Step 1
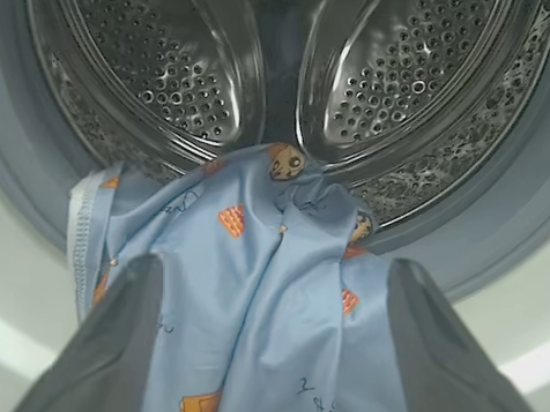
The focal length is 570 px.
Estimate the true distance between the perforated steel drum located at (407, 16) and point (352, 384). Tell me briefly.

Estimated: 41.2 cm.

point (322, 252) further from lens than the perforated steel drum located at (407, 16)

no

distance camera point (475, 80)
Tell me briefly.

Around 61.8 cm.

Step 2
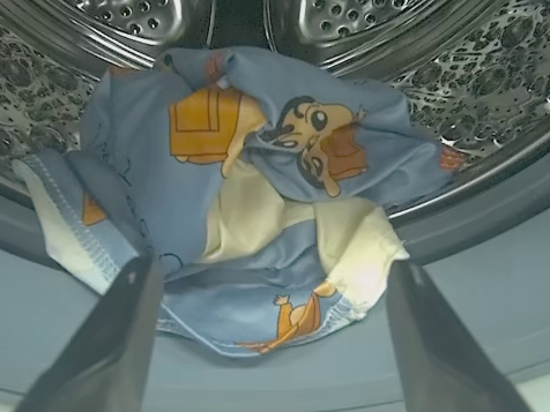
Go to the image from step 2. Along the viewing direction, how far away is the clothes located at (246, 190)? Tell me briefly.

I'd say 23.3 cm.

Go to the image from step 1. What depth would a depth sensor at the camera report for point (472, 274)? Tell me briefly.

33.3 cm, roughly.

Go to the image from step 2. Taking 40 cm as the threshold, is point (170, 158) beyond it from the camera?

no

